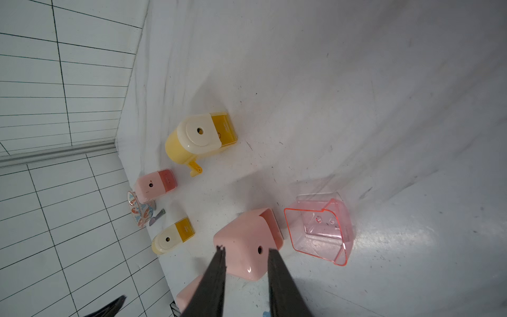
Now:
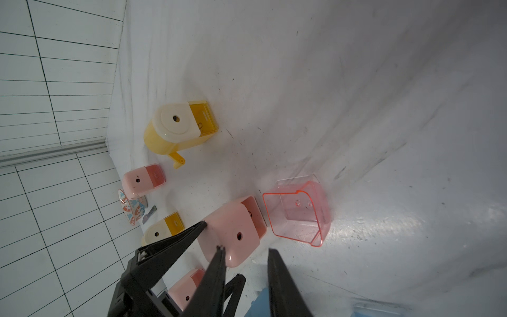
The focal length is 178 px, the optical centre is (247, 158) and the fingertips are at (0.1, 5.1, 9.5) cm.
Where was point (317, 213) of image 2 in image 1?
[342, 233]
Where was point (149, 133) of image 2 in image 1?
[171, 143]
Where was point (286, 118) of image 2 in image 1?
[311, 135]
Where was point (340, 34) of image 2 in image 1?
[372, 59]
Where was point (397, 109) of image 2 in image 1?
[429, 136]
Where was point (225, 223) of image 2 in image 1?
[245, 236]
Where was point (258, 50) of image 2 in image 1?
[285, 68]
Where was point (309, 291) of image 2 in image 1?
[325, 306]
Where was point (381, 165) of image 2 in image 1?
[410, 189]
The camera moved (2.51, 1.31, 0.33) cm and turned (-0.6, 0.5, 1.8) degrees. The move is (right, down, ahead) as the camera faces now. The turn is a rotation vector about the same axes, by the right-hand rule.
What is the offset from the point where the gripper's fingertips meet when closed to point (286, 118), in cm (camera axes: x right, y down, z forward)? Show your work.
Match in image 1: (311, 135)
Lens distortion: small
Without the rotation = (311, 135) rotated by (0.6, -0.5, -1.8) degrees = (309, 131)
Parallax in x = 309 - 286 = 23 px
Pixels from centre = 309 - 247 = 62 px
Depth = (focal length · move right - pixels from centre · move ahead) / parallax = (178 · 2.51 - 62 · 0.33) / 23 = (446.78 - 20.46) / 23 = 426.32 / 23 = 18.5 cm
Right of the camera ≈ 4.1 cm
Down from the camera ≈ -3.9 cm
Offset = (right, down, depth) - fingertips = (4.1, -3.9, 18.5) - (0.1, 5.1, 9.5) = (4.0, -9.0, 9.0) cm
If I closed now, would that point be between the fingertips? no
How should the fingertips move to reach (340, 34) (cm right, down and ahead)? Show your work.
Match in image 1: (372, 59)
Lens distortion: small
Without the rotation = (372, 59) rotated by (0.6, -0.5, -1.8) degrees = (367, 53)
Parallax in x = 367 - 340 = 27 px
Pixels from centre = 367 - 247 = 120 px
Depth = (focal length · move right - pixels from centre · move ahead) / parallax = (178 · 2.51 - 120 · 0.33) / 27 = (446.78 - 39.6) / 27 = 407.18 / 27 = 15.1 cm
Right of the camera ≈ 8.0 cm
Down from the camera ≈ -9.9 cm
Offset = (right, down, depth) - fingertips = (8.0, -9.9, 15.1) - (0.1, 5.1, 9.5) = (7.9, -15.0, 5.6) cm
If I closed now, would that point be between the fingertips? no
